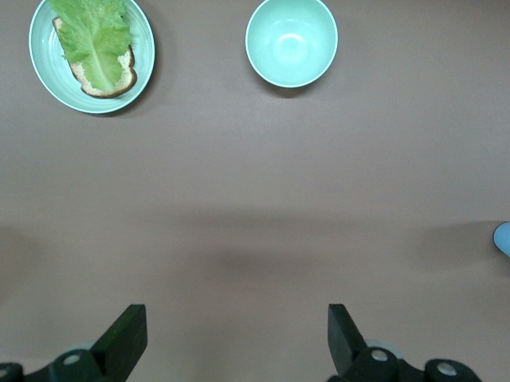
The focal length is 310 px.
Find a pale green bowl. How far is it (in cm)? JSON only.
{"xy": [291, 33], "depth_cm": 48.7}
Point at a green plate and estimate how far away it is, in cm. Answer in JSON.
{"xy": [53, 72], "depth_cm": 50.4}
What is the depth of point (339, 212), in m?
0.545
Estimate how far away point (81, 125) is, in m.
0.531
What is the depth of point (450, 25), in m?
0.491
